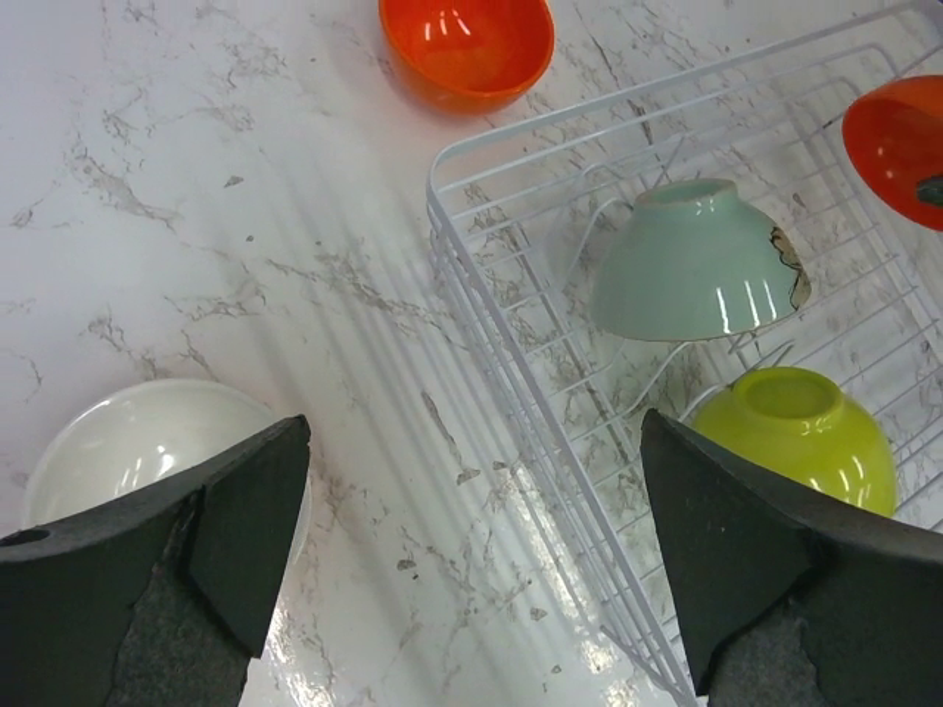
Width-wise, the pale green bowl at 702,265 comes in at 3.9 inches.
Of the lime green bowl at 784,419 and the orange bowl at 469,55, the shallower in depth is the lime green bowl.
